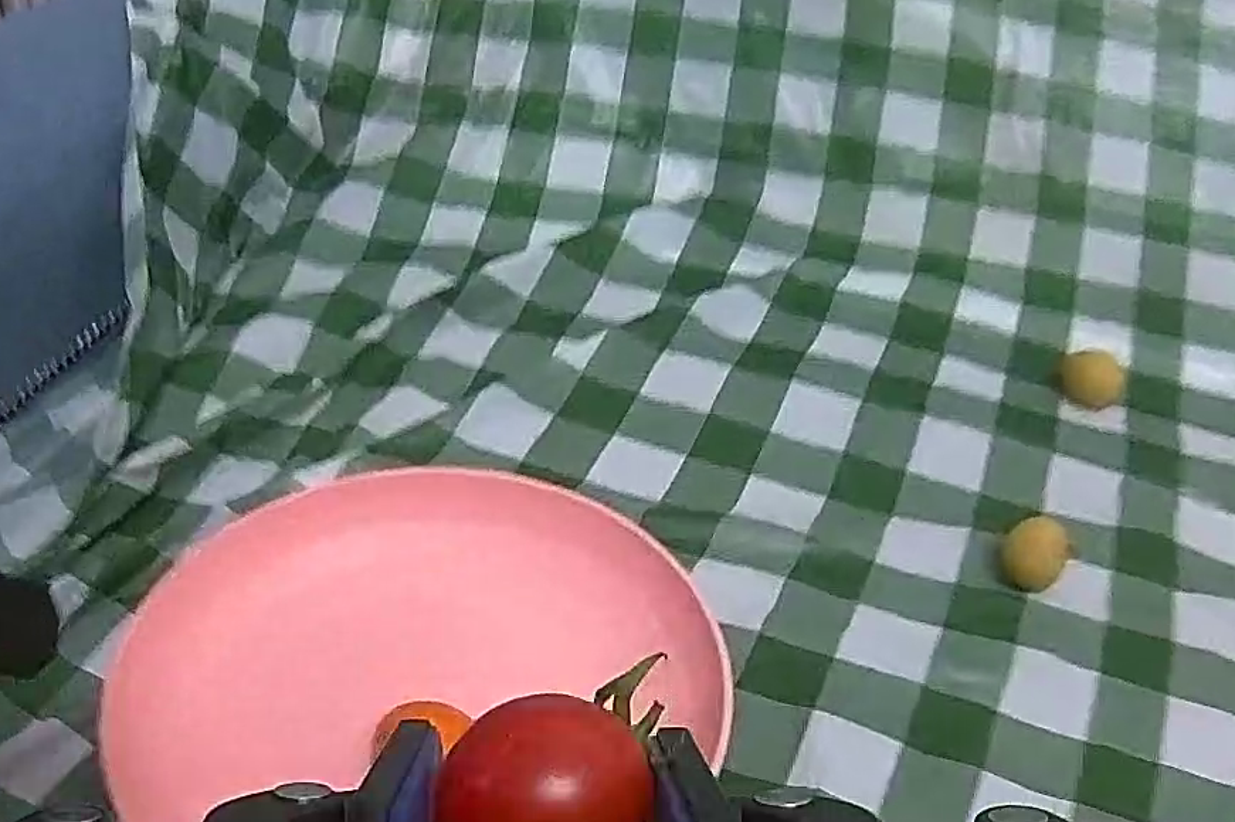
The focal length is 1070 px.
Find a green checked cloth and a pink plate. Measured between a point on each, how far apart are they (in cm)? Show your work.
Green checked cloth: pixel (711, 16), depth ≈ 57.2 cm
Pink plate: pixel (356, 598), depth ≈ 37.5 cm
Difference in the image plane ≈ 35.8 cm
Depth difference = 57.2 - 37.5 = 19.7 cm
Distance = sqrt(difference in the image plane^2 + depth difference^2) = sqrt(35.8^2 + 19.7^2) = 40.9 cm
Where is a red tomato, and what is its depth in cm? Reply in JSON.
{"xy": [545, 795], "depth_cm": 12.1}
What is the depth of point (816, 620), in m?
0.370
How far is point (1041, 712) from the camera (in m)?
0.329
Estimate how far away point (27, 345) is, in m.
0.438
